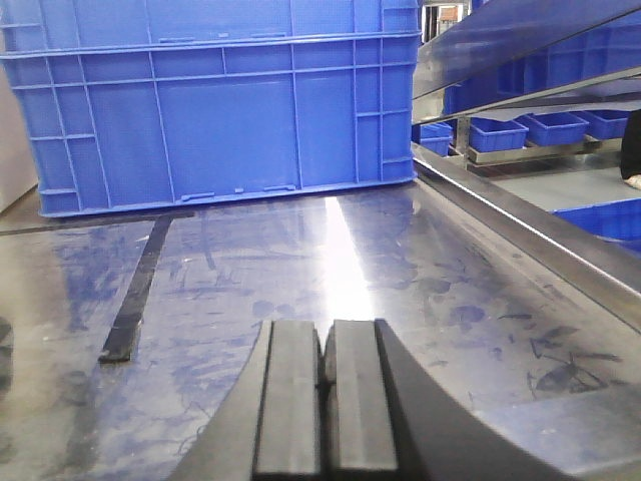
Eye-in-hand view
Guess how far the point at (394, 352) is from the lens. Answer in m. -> 0.100 metres
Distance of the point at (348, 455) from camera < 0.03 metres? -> no
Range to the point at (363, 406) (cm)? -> 8.5 centimetres
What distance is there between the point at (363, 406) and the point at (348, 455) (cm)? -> 1.3 centimetres
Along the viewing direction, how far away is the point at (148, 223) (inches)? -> 19.6 inches
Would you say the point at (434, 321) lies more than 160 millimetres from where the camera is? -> yes
